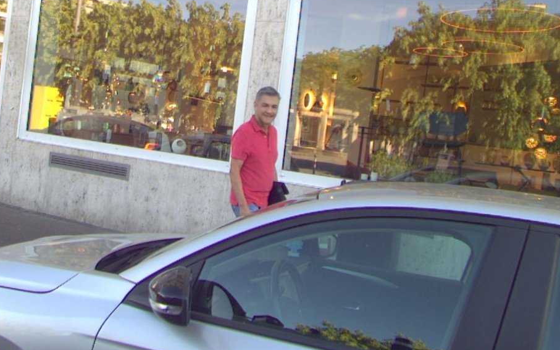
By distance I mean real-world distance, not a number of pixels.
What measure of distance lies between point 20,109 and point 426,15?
628 centimetres

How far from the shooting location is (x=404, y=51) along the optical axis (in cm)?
1520

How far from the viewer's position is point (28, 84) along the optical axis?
7658mm

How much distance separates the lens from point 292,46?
6.47 meters

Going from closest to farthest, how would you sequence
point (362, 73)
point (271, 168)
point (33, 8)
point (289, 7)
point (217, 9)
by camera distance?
point (271, 168), point (289, 7), point (33, 8), point (362, 73), point (217, 9)

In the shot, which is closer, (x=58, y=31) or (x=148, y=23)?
(x=58, y=31)

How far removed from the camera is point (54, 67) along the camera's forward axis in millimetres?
8075

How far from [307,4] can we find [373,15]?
508 cm

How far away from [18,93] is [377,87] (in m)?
6.78

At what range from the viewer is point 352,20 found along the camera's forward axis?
11765mm

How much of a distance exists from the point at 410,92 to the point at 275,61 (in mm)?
13727

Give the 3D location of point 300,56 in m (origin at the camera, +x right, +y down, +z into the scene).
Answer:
(0.20, -1.24, 6.71)

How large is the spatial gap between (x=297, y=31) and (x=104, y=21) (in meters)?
8.31

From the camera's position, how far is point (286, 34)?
254 inches

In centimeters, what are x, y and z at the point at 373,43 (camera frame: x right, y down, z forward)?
(167, -234, 1160)

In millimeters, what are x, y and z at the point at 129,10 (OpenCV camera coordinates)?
(-3708, -3933, 14525)

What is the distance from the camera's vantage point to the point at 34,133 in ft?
25.6

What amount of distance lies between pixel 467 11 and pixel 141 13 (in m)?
9.95

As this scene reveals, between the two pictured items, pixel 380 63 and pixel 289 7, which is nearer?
pixel 289 7

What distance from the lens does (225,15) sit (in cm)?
1295

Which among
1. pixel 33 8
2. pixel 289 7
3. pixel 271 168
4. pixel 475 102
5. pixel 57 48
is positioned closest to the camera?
pixel 271 168

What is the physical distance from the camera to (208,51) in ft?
40.9

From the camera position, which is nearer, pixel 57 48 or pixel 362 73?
pixel 57 48
